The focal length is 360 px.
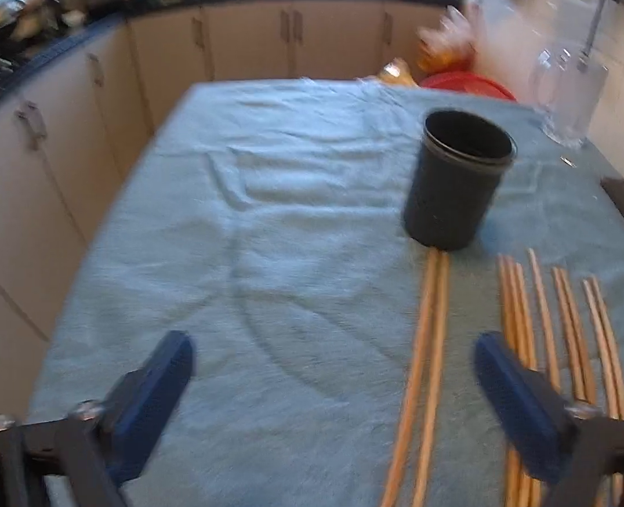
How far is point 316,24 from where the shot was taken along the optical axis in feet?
4.022

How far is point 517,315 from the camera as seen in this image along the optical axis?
0.247m

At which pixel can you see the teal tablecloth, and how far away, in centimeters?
(279,254), 29.6 centimeters

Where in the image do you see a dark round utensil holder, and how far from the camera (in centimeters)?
(460,190), 25.2 centimeters

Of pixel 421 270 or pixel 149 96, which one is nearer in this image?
pixel 421 270

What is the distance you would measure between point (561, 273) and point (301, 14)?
1.363 meters

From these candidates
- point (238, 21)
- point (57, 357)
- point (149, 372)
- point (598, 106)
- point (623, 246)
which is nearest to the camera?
point (149, 372)

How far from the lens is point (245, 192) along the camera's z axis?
1.145 feet

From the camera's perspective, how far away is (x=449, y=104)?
512 millimetres

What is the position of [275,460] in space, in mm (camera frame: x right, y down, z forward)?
(-23, 123, 186)

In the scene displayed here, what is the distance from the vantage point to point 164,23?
3.880 ft

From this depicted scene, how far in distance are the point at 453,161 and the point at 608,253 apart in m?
0.247

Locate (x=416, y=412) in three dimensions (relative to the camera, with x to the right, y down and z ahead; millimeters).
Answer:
(65, 103, 206)

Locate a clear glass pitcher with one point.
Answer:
[569,103]

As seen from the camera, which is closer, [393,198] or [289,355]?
[289,355]

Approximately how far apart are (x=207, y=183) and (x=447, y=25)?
45.40 inches

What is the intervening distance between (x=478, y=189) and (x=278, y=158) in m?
0.226

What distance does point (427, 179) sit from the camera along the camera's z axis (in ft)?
0.868

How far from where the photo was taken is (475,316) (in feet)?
0.836

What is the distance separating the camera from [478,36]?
3.408 feet
